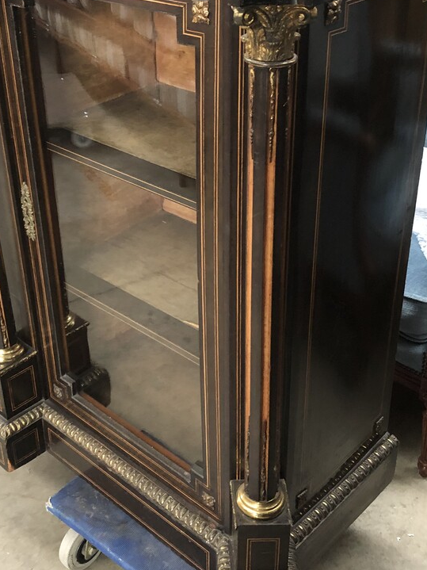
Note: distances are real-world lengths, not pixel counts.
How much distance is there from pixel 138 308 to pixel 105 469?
313mm

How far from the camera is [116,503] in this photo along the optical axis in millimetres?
1313

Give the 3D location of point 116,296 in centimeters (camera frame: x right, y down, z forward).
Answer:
(-16, 2, 122)

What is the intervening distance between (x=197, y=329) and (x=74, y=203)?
0.31 metres

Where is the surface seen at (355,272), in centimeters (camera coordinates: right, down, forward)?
(20, -2, 104)

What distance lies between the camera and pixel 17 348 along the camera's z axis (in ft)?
4.28

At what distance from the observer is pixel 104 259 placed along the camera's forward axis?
1.20 m

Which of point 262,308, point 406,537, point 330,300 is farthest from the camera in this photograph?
point 406,537

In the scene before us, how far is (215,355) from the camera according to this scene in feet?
3.22

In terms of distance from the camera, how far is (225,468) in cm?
106

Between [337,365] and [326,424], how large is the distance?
0.33ft

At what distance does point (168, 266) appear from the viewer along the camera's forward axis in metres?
1.07

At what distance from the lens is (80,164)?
110 centimetres

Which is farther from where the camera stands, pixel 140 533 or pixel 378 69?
pixel 140 533

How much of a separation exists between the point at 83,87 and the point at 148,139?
141 millimetres

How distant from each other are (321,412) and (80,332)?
17.5 inches

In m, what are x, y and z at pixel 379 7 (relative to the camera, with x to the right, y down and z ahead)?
(0.20, -0.33, 0.86)

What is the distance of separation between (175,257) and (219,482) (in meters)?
0.34

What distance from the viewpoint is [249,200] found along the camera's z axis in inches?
31.7

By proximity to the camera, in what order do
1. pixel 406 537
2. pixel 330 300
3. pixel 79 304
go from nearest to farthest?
1. pixel 330 300
2. pixel 79 304
3. pixel 406 537

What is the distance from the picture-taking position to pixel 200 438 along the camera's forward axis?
109cm

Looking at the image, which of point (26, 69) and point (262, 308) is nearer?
point (262, 308)
